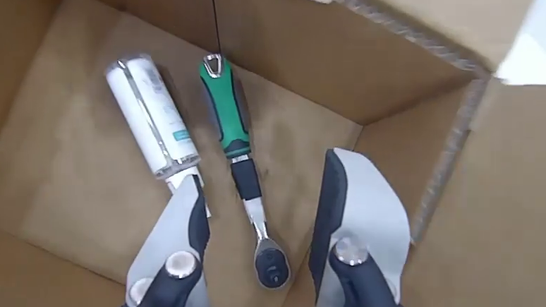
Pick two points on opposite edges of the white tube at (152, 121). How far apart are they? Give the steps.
True size ≈ 3.9 cm
Edge pixels: (132, 132), (177, 109)
Size in pixels = √((177 − 132)² + (132 − 109)²) = 51 px
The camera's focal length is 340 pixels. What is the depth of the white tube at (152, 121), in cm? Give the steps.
Depth = focal length × true size ÷ size in pixels = 340 × 3.9 ÷ 51 = 26.0 cm
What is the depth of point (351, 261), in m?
0.085
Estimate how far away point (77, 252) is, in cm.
28.4
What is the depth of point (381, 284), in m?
0.081
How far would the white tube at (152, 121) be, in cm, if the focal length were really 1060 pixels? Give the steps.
Depth = focal length × true size ÷ size in pixels = 1060 × 3.9 ÷ 51 = 81.1 cm
